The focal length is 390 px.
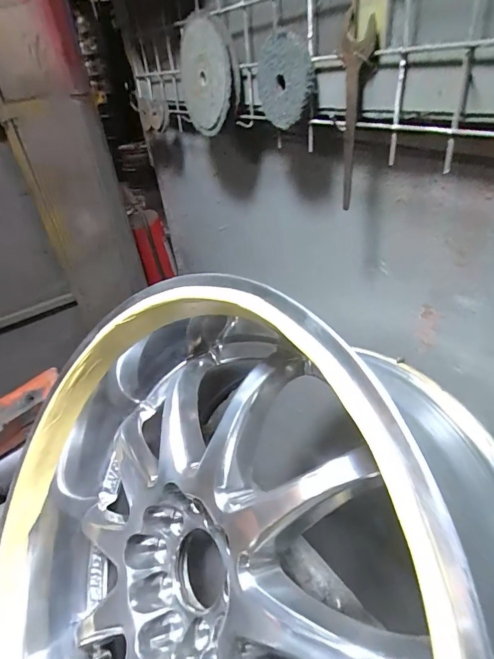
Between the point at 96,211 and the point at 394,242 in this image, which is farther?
the point at 96,211

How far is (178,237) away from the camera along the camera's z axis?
3.047 ft

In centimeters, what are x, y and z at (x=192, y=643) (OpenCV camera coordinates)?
(-4.4, 25.7, 32.2)

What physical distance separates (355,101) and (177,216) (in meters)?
0.599

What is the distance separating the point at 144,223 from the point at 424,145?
127.0 cm

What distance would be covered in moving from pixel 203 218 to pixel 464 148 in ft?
1.904

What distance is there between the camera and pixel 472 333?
407 mm

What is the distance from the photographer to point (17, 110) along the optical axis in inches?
41.01

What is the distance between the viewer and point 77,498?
0.492 m

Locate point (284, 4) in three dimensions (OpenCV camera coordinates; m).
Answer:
(0.038, -0.328, 0.399)

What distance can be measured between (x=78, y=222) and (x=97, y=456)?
3.169 feet

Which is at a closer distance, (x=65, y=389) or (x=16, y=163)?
(x=65, y=389)

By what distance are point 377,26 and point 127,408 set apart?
452 millimetres

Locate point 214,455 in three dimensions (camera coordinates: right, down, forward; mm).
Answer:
(-28, 107, 334)

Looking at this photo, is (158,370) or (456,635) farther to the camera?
(158,370)

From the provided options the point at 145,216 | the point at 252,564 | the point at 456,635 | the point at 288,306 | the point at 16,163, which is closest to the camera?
the point at 456,635

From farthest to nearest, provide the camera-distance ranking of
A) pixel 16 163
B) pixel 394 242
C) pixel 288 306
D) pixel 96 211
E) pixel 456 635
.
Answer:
pixel 96 211 > pixel 16 163 > pixel 394 242 > pixel 288 306 > pixel 456 635

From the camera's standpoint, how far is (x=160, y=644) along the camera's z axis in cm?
32.7

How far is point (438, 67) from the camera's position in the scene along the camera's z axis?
0.977ft

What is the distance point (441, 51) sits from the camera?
0.947 feet

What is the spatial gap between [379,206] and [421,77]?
14.7 cm

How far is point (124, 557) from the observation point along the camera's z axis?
1.191ft

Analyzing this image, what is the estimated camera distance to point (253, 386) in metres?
0.335
